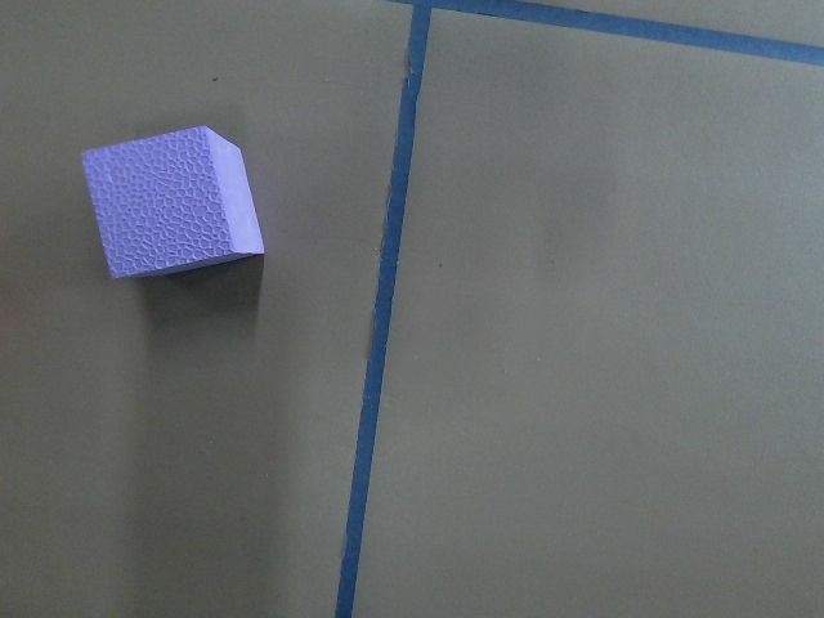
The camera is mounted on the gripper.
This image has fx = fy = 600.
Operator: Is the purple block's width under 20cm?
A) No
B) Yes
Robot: B
